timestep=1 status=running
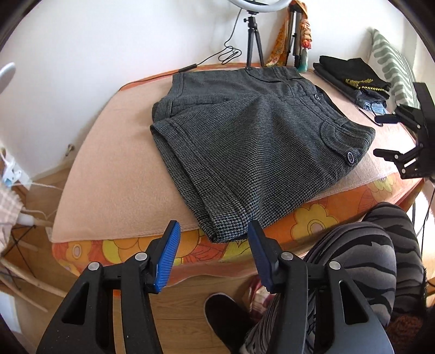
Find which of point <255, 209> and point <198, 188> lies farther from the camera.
point <198, 188>
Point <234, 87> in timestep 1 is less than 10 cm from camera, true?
no
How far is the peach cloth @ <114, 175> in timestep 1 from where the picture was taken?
21.5 cm
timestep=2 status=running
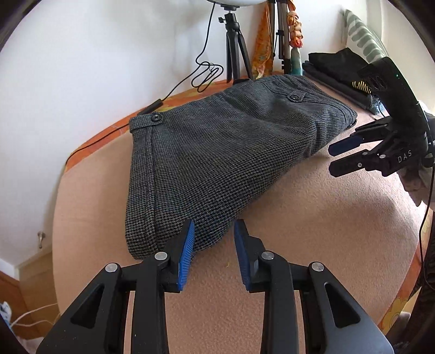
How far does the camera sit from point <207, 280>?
14.3 cm
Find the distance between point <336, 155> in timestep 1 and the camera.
18.9 cm
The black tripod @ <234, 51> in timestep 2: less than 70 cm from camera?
yes
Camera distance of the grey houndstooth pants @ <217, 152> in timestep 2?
18.9 cm
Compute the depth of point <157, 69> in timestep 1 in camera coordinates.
51.1 cm
